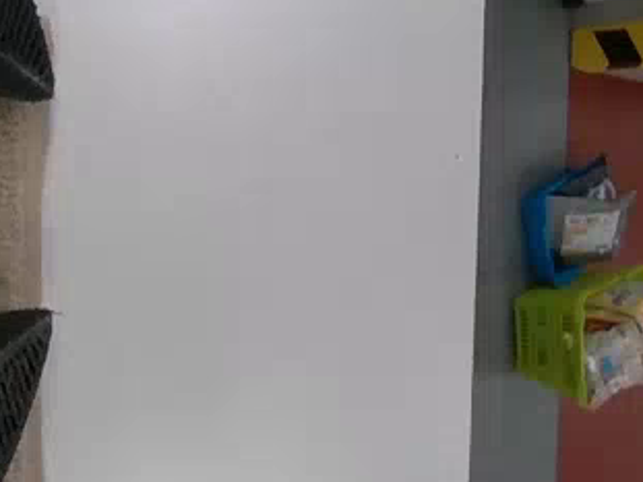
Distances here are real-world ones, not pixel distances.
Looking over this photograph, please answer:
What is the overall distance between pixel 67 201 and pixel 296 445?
0.390 feet

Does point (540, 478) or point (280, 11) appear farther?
point (540, 478)

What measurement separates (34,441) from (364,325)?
0.415 ft

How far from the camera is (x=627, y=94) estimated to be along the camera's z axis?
7.320 feet

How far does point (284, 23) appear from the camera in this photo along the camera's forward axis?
26.2 centimetres

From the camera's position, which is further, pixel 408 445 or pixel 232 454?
pixel 408 445

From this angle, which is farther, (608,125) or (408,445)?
(608,125)

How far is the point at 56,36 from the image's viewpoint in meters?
0.210

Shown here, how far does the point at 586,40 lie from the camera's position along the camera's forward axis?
1953 mm

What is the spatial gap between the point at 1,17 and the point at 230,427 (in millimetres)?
143

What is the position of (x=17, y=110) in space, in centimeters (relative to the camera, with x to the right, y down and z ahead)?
(-7.6, -3.3, 20.2)

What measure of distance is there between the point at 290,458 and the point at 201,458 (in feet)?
0.124

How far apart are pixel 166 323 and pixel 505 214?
65.43 inches

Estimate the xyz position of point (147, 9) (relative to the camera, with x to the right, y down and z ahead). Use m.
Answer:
(-0.049, -0.065, 0.227)

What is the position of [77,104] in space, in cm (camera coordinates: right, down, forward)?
(-6.5, -3.6, 21.6)

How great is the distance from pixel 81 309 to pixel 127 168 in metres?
0.040

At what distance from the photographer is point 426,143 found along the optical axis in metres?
0.317

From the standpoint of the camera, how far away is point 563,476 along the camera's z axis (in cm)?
211.7

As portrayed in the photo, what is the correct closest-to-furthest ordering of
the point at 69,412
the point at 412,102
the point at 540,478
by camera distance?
the point at 69,412 < the point at 412,102 < the point at 540,478

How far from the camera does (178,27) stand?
235 millimetres

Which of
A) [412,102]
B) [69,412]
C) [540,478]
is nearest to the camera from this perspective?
[69,412]

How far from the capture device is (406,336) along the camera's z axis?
317 millimetres

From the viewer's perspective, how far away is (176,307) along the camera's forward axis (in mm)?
243
